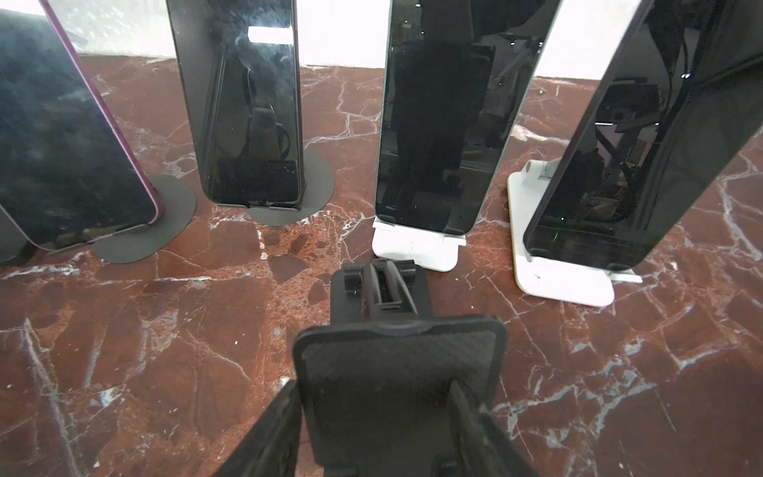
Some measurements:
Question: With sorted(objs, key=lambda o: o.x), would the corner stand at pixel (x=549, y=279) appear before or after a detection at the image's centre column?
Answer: after

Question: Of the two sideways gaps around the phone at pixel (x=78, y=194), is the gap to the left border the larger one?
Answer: no

